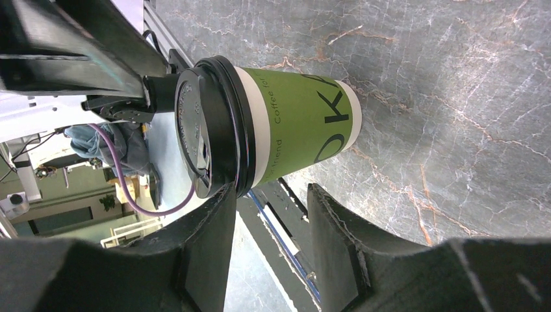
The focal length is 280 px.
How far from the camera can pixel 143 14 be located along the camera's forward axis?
64.2cm

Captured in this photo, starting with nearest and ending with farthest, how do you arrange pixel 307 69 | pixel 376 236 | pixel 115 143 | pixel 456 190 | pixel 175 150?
pixel 376 236
pixel 456 190
pixel 307 69
pixel 175 150
pixel 115 143

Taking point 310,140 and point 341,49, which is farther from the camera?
point 341,49

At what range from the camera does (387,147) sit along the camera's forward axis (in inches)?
7.90

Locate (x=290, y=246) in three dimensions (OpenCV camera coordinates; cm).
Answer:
(1.9, 10.3, 32.3)

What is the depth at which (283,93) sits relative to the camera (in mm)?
163

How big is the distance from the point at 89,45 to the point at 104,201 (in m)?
6.24

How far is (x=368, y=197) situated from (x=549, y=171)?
0.11m

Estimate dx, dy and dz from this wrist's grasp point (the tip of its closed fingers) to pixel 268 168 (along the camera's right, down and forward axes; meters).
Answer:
(-0.001, -0.010, 0.008)

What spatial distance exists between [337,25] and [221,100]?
0.425 feet

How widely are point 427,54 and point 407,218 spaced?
0.11 m

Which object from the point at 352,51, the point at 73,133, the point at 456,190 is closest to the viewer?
the point at 456,190

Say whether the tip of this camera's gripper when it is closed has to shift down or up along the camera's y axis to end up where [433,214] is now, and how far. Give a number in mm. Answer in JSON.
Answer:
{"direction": "down", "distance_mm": 21}

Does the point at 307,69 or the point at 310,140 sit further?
the point at 307,69

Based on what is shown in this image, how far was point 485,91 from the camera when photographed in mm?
148

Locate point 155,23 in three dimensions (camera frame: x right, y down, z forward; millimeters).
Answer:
(-248, -279, 583)

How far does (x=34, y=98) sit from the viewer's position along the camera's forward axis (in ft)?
1.20

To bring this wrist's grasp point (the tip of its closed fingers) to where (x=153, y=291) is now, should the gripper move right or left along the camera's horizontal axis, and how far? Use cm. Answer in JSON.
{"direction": "left", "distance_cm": 2.2}

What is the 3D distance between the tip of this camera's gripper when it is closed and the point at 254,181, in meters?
0.01

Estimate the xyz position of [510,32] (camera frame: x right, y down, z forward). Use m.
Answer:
(0.115, -0.061, 0.136)

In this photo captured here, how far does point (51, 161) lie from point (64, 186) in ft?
15.76

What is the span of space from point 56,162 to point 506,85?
59.41 inches

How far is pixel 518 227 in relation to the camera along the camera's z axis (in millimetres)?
147

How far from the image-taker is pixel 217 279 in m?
0.10

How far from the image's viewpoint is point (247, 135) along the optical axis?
14.0cm

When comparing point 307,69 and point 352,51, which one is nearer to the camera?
point 352,51

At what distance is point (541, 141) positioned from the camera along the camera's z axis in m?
0.13
